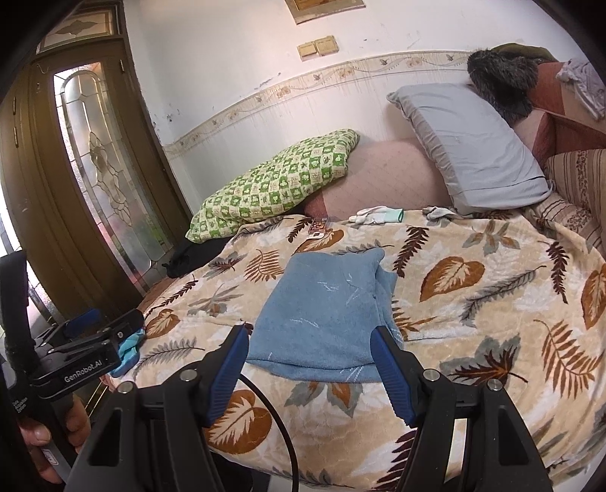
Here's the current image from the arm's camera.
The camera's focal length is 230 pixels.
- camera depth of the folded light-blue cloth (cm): 38.1
